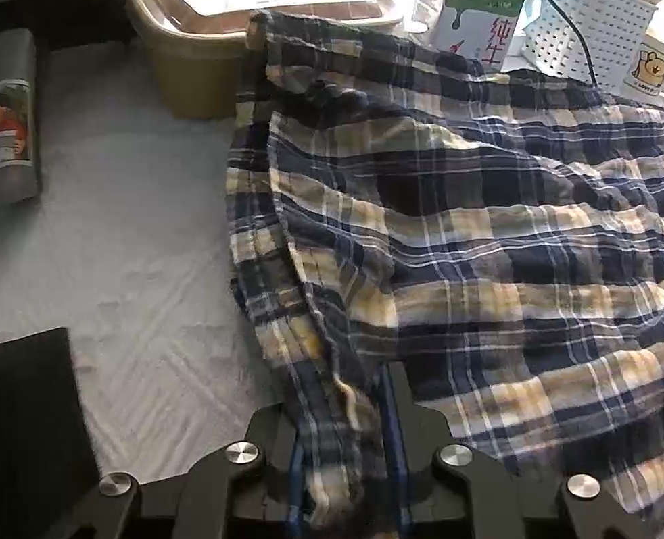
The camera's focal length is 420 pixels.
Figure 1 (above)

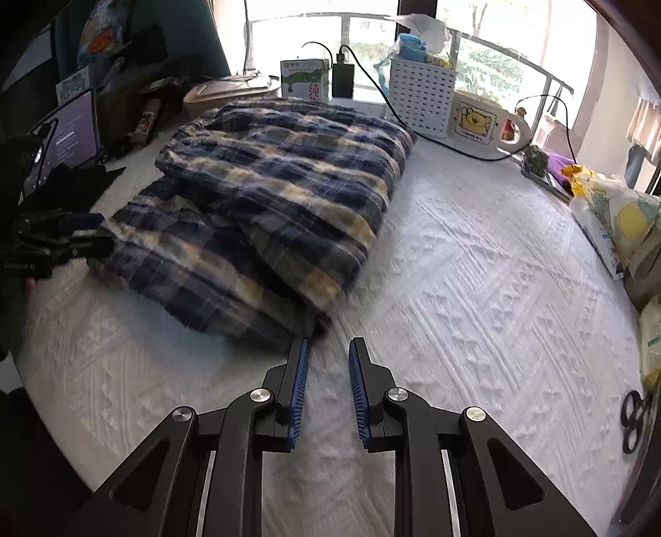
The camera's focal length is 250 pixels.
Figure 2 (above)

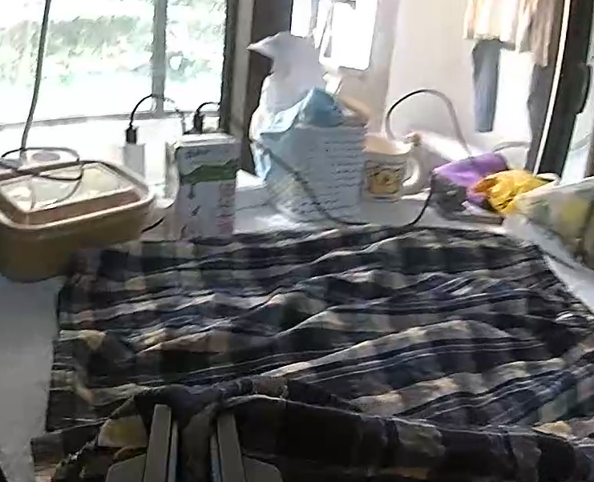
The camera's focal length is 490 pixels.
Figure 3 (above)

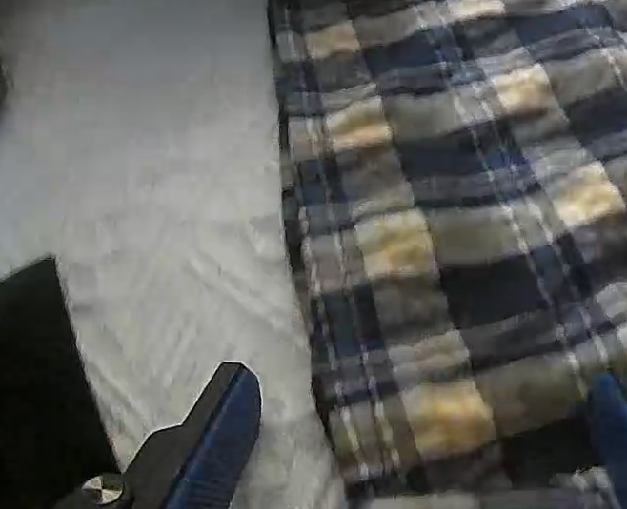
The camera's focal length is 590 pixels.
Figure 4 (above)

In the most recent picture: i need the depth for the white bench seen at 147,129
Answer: about 0.178 meters
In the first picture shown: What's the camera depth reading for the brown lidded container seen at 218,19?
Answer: about 0.182 meters
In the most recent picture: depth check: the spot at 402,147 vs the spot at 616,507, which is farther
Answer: the spot at 402,147
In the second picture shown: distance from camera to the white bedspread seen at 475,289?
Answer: about 0.160 meters
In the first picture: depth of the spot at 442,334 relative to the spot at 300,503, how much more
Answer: about 0.073 meters
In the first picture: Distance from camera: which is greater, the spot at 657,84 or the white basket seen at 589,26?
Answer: the spot at 657,84
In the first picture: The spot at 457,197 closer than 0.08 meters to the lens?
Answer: nope
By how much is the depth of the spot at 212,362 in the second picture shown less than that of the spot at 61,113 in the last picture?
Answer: 0.059 meters
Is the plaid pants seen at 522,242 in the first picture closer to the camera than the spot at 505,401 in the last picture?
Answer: nope
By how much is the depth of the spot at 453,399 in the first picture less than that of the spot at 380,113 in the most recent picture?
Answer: 0.033 meters
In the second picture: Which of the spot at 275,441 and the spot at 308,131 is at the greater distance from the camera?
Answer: the spot at 308,131
